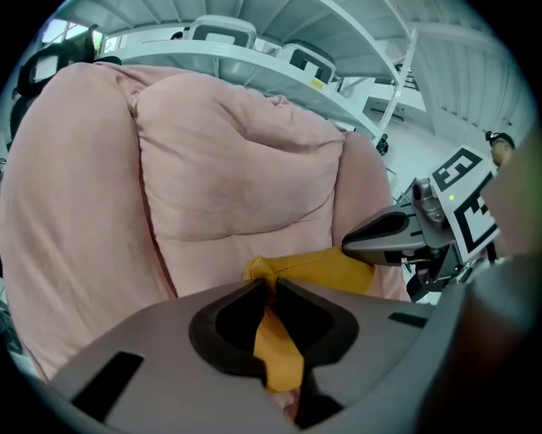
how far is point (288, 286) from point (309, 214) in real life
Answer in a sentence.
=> As the crow flies, point (309, 214) to point (288, 286) is 0.180m.
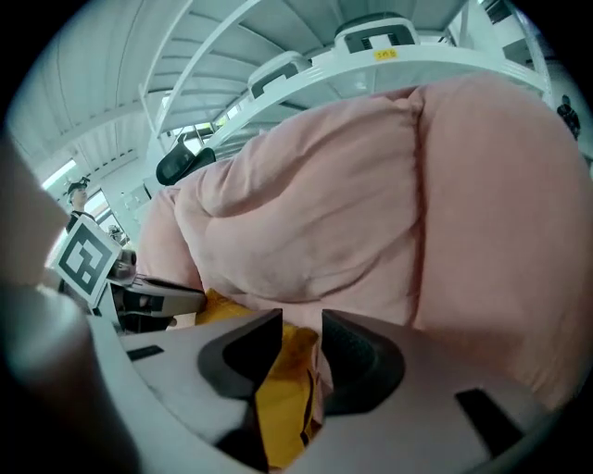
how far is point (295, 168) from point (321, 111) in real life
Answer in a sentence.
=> As the crow flies, point (321, 111) to point (295, 168) is 0.058m.
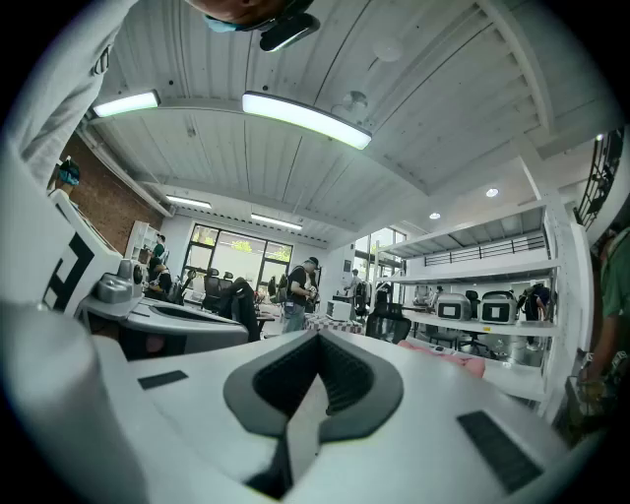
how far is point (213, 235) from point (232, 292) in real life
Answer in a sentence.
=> As the crow flies, point (232, 292) to point (213, 235) is 3.929m.
